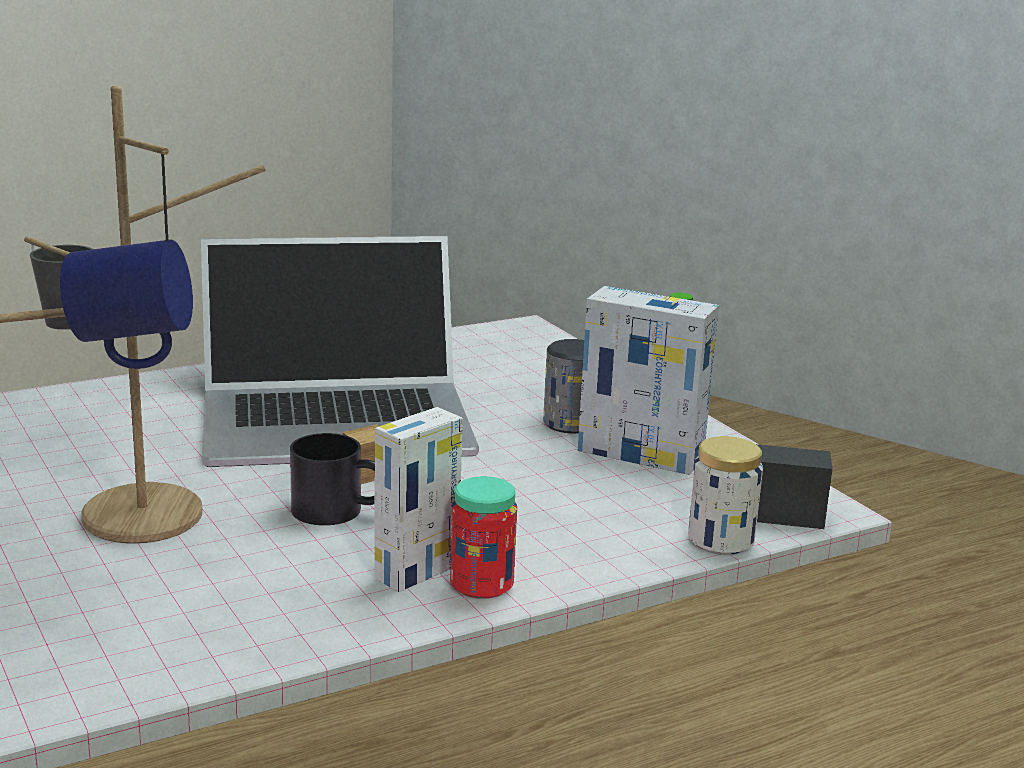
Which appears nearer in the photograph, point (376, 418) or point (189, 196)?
point (189, 196)

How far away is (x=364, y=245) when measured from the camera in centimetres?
198.6

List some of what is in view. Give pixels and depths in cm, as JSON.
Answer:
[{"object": "mug", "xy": [127, 295], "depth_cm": 135.1}, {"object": "block", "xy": [794, 486], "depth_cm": 162.1}]

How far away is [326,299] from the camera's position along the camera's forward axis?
77.50 inches

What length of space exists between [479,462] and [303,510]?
267mm

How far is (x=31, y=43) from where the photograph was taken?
3.607 m

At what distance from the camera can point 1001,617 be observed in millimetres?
3301

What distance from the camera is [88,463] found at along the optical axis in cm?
172.3

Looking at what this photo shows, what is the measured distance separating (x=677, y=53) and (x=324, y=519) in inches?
118.65

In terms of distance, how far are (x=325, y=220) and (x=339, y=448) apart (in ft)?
10.554

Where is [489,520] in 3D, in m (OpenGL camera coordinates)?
(-0.023, -0.138, -1.416)

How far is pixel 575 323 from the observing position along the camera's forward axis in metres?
4.769

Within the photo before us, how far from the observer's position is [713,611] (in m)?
3.275

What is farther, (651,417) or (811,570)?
(811,570)

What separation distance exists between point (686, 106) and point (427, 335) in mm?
2538

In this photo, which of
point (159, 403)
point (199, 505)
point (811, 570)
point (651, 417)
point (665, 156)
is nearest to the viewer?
point (199, 505)

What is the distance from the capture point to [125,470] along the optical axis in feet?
5.605

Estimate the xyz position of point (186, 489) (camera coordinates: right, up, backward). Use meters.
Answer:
(-0.378, -0.123, -1.635)
